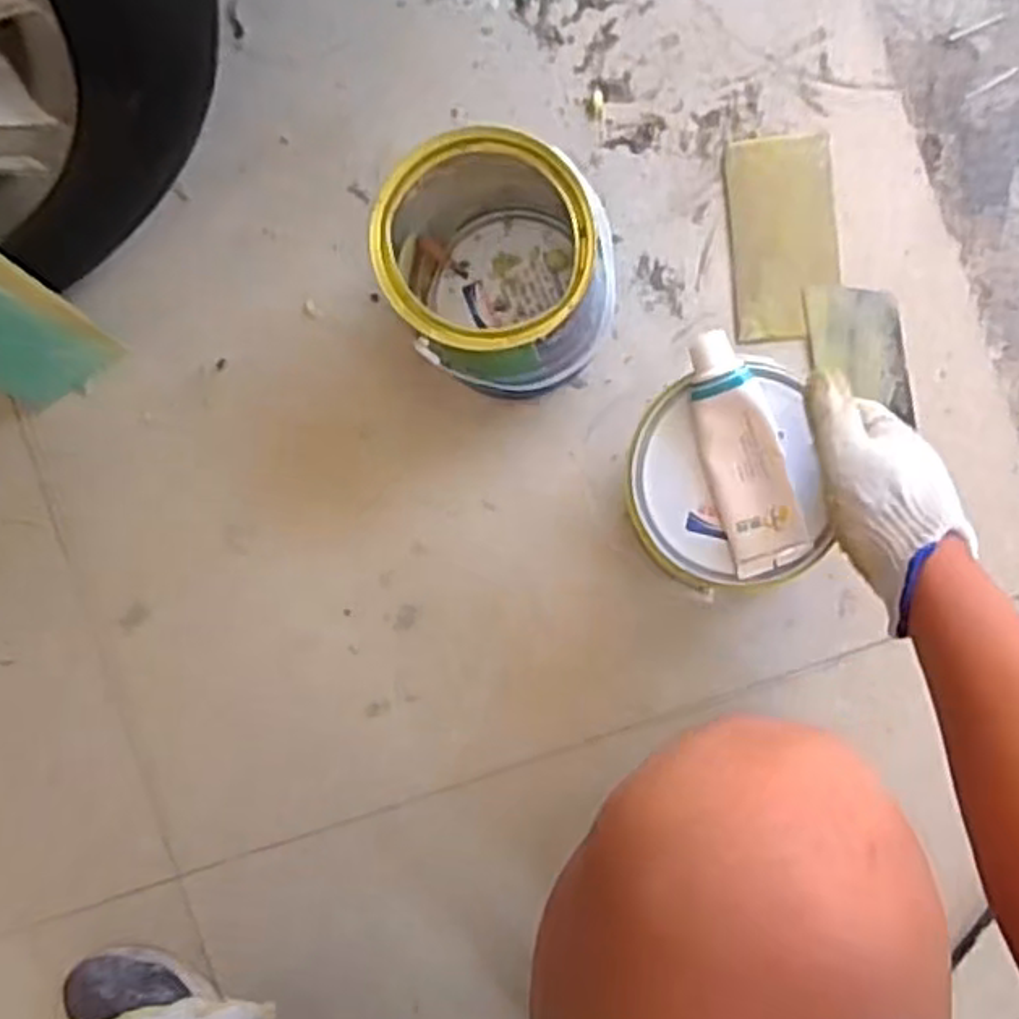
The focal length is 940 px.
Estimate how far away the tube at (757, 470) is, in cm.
60.9
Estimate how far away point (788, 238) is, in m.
0.76
